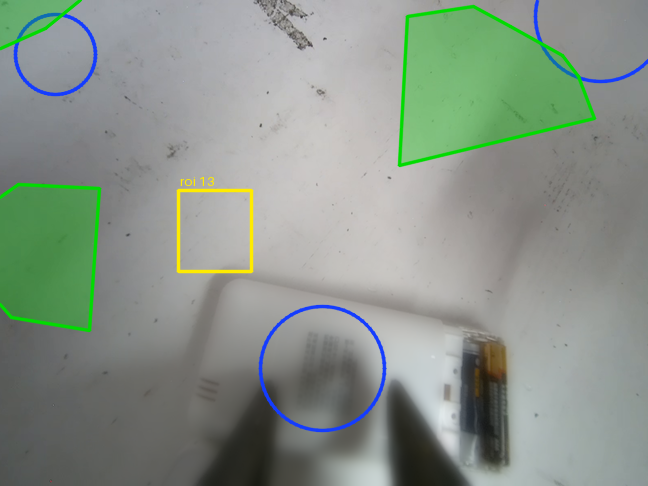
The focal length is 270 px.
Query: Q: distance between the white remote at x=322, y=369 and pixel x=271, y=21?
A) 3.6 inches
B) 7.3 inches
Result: B
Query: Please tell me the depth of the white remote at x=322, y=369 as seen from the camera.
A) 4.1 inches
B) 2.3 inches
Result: A
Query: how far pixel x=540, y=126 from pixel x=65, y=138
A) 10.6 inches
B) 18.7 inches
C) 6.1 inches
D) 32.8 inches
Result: A
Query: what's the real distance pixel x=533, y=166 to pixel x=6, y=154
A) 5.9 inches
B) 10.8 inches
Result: B
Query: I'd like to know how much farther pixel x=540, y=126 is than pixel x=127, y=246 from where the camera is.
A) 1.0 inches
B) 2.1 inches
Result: B
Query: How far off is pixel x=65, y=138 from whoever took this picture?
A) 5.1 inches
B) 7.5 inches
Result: A
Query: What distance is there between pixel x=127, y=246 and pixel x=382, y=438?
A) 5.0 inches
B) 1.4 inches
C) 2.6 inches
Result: A
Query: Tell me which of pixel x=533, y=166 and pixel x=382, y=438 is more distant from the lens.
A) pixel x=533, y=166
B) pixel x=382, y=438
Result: A
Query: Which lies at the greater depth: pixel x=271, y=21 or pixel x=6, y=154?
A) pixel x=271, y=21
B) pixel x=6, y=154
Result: A
